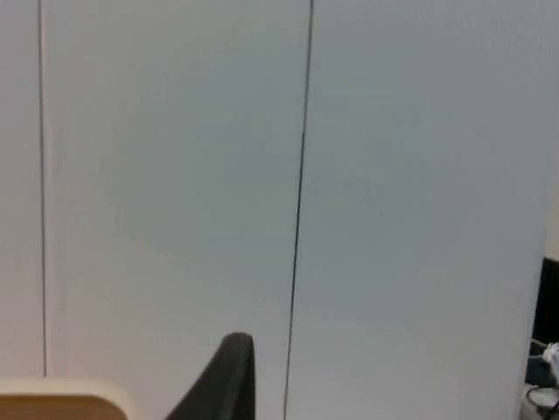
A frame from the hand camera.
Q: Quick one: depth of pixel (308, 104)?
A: 684 millimetres.
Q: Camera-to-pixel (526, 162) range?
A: 736 millimetres.
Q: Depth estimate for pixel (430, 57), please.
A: 690 millimetres.
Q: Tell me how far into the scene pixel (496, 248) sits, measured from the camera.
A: 764 millimetres.
